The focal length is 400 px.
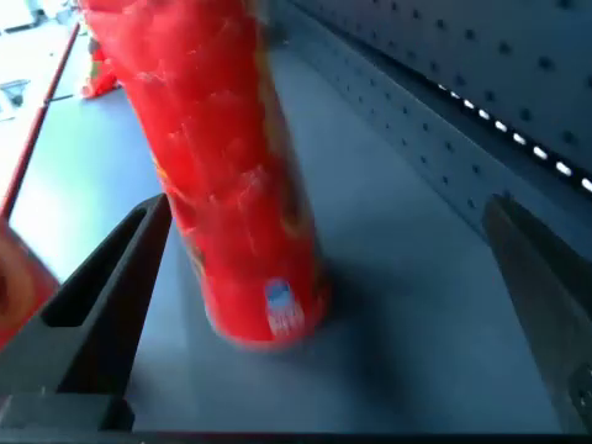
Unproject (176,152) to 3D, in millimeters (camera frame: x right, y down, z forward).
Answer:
(-39, -23, 130)

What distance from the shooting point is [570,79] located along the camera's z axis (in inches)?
6.91

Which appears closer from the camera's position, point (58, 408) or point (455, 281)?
point (58, 408)

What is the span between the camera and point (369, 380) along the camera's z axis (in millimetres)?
178

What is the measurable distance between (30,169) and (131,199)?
4.90 inches

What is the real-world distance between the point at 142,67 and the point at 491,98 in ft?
0.617

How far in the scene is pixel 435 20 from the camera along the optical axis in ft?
0.791

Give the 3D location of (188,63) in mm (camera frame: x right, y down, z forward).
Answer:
(-31, -45, 114)

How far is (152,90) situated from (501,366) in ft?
0.586

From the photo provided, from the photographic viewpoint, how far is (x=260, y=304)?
16.8cm

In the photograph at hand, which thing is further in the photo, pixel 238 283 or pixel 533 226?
pixel 238 283

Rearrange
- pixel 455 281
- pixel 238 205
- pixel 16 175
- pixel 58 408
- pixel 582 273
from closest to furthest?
pixel 58 408 < pixel 582 273 < pixel 238 205 < pixel 455 281 < pixel 16 175

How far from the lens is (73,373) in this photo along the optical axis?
0.234 ft

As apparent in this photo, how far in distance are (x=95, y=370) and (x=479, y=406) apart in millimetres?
152

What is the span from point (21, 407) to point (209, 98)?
3.54 inches

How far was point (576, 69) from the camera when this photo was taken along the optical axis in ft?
0.564

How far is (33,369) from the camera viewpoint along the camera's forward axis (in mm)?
70

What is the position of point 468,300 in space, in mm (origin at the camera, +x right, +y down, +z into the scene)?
(86, 39, 201)

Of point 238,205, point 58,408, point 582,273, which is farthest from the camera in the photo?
point 238,205

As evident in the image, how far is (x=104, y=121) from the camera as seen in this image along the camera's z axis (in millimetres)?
393

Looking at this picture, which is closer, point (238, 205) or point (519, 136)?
point (238, 205)

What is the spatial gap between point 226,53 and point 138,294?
2.84 inches

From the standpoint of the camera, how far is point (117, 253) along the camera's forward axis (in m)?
0.101
